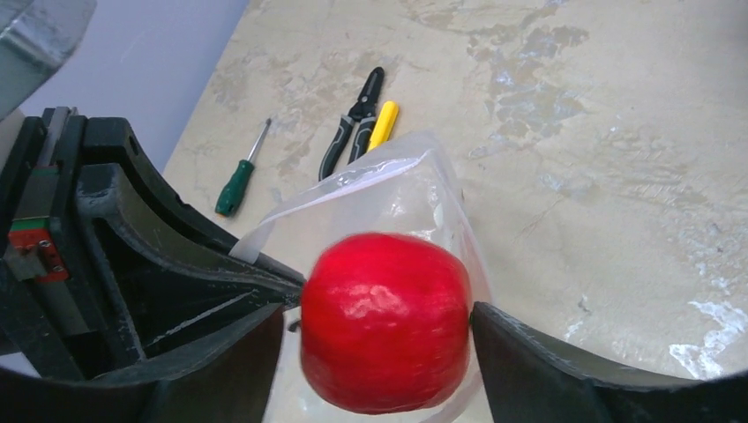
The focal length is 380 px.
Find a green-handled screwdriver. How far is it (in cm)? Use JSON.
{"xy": [237, 189], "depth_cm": 53.5}
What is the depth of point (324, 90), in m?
0.54
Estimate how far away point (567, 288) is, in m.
0.32
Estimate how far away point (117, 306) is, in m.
0.13
